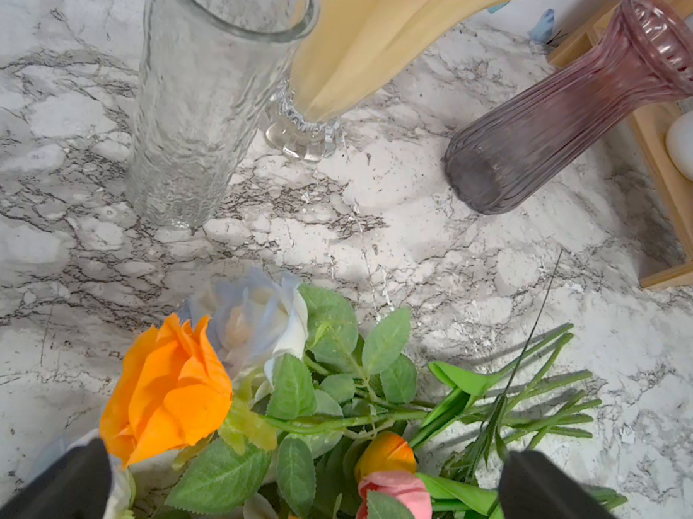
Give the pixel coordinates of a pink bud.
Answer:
[392, 490]

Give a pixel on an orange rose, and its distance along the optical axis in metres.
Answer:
(171, 389), 0.187 metres

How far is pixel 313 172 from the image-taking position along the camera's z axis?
0.405 metres

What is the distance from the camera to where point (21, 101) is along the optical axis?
0.292 metres

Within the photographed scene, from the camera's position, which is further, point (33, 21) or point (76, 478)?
point (33, 21)

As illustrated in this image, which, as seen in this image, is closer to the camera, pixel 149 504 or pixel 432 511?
pixel 149 504

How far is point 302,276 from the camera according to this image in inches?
14.33

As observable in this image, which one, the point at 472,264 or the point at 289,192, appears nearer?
the point at 289,192

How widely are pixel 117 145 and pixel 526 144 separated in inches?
14.21

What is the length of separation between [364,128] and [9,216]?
1.090 ft

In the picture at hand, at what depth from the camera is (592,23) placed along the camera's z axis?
634 millimetres

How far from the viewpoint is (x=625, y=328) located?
22.10 inches

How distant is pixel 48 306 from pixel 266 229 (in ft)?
0.554

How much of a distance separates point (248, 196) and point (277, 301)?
152 mm

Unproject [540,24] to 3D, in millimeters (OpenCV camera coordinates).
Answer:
(310, -359, 702)

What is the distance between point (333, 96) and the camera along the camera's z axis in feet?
1.055

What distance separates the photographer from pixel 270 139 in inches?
15.13

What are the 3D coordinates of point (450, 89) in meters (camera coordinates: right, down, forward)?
(0.133, -0.209, 0.557)

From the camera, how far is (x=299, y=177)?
395 millimetres
